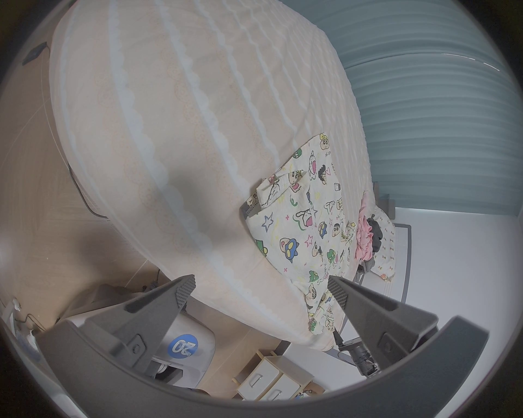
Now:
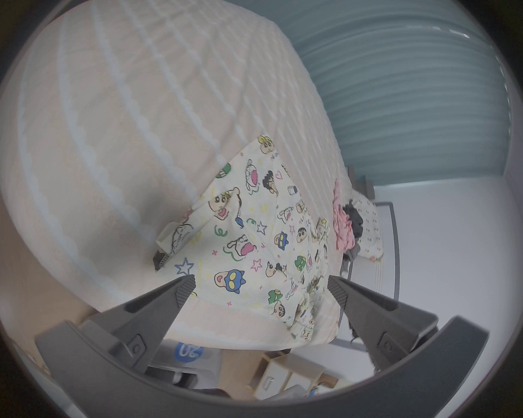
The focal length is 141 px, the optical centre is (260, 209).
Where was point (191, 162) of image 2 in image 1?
[278, 138]
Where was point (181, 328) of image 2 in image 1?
[237, 287]
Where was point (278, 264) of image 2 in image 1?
[320, 248]
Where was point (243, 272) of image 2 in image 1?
[298, 244]
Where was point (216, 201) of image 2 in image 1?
[292, 175]
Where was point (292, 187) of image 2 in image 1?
[337, 184]
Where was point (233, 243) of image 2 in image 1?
[301, 213]
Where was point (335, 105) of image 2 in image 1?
[371, 121]
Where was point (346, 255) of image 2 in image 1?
[361, 266]
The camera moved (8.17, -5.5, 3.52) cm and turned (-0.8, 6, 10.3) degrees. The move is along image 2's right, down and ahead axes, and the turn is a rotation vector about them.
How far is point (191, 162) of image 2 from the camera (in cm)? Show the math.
In image 1: (278, 138)
Lens distortion: too large to triangulate
Estimated depth ≈ 18.2 cm
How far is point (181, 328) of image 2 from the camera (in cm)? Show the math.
In image 1: (237, 287)
Lens distortion: too large to triangulate
Estimated depth ≈ 14.8 cm
